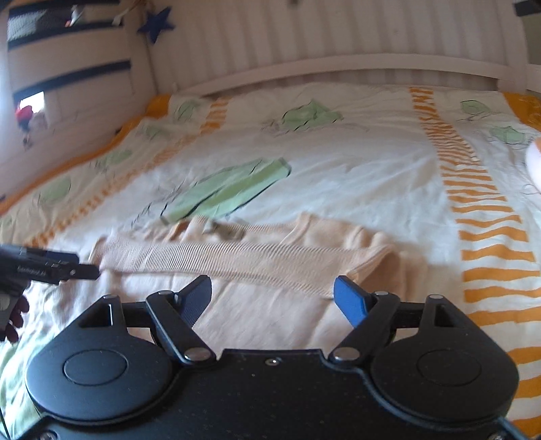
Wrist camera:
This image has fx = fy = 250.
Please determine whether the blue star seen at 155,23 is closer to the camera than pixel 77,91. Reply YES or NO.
NO
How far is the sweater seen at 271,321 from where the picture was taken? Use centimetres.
18.0
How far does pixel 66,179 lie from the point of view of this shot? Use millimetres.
641
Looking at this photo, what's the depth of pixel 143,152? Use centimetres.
83.7
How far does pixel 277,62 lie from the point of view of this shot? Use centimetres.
99.4
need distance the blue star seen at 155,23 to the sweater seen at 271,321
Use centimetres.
155.7
